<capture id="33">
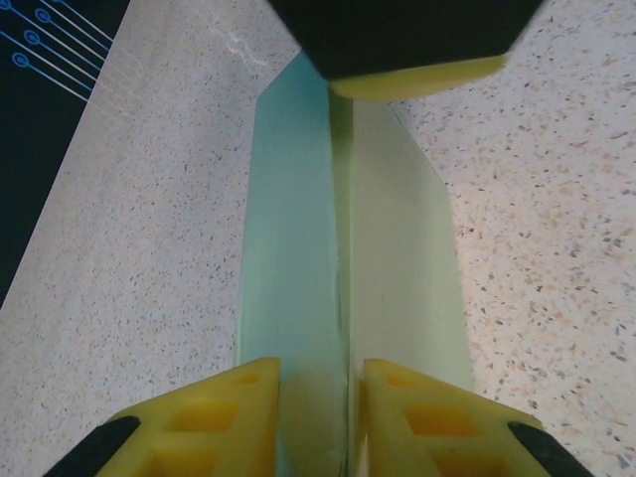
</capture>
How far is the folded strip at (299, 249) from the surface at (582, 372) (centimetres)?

roughly 12.6cm

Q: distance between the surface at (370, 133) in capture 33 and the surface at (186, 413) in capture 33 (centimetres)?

roughly 9.4cm

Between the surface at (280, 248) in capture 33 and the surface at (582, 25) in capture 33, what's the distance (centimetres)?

roughly 20.4cm

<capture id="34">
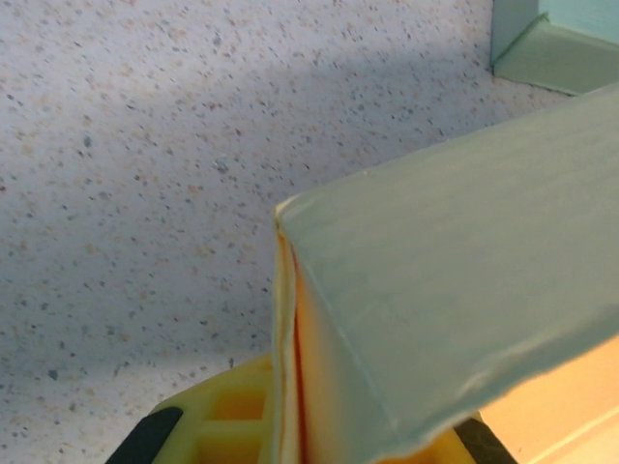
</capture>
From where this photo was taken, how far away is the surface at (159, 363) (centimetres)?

roughly 16.4cm

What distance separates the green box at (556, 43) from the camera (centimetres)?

roughly 20.2cm

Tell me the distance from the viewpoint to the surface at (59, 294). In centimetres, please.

roughly 16.3cm

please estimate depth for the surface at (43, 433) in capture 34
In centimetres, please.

roughly 15.1cm

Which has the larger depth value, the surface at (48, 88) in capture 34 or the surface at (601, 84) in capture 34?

the surface at (601, 84) in capture 34

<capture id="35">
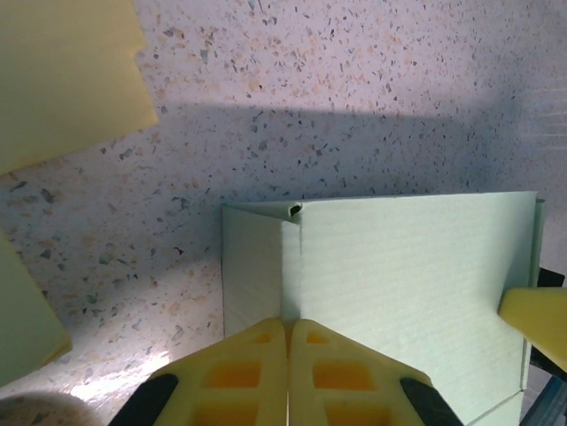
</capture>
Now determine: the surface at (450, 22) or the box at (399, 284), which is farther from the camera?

the surface at (450, 22)

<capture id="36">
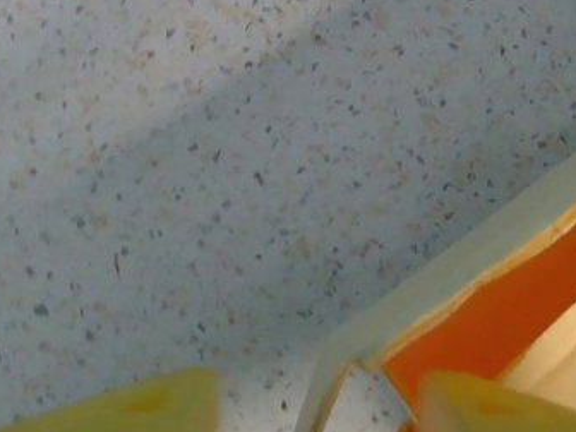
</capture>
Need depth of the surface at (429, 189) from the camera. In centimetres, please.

roughly 19.9cm

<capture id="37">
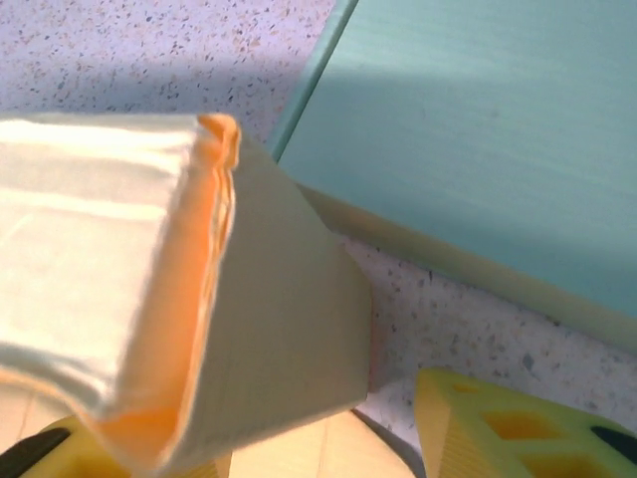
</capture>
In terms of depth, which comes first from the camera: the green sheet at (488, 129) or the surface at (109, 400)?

the surface at (109, 400)

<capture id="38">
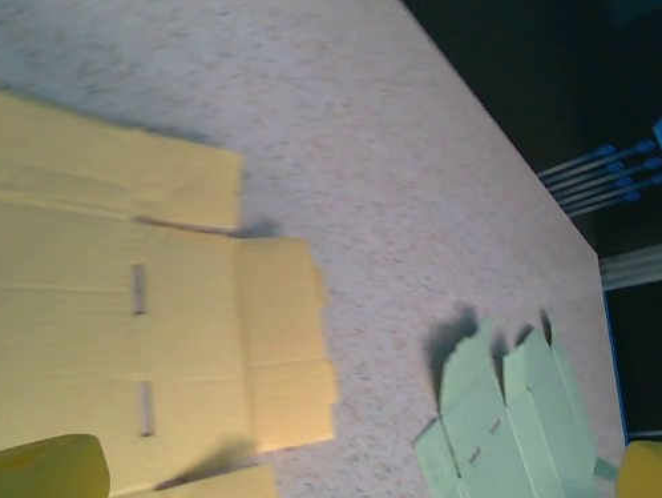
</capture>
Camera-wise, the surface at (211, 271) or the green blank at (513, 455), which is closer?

the surface at (211, 271)

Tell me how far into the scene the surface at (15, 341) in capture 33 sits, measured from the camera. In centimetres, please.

roughly 40.9cm

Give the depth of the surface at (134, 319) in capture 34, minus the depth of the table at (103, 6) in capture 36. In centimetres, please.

-4.1cm

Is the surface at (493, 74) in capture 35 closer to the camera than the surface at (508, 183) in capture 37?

no

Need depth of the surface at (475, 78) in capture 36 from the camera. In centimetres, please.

roughly 20.3cm

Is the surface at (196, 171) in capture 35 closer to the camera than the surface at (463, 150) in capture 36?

yes

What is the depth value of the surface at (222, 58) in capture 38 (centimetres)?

roughly 27.5cm

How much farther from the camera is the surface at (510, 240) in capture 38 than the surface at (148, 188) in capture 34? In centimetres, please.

34.7cm

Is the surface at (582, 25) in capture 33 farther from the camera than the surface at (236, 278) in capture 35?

yes

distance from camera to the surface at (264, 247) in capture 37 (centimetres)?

roughly 6.3cm

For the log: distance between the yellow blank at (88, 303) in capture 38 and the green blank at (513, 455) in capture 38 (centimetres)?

roughly 35.5cm

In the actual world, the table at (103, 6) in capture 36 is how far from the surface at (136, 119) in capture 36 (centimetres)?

roughly 3.9cm

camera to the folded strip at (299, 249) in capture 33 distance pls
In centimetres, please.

roughly 10.3cm

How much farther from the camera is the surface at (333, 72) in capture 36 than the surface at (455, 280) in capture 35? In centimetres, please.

7.0cm

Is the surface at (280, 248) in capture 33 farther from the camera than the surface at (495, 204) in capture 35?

no

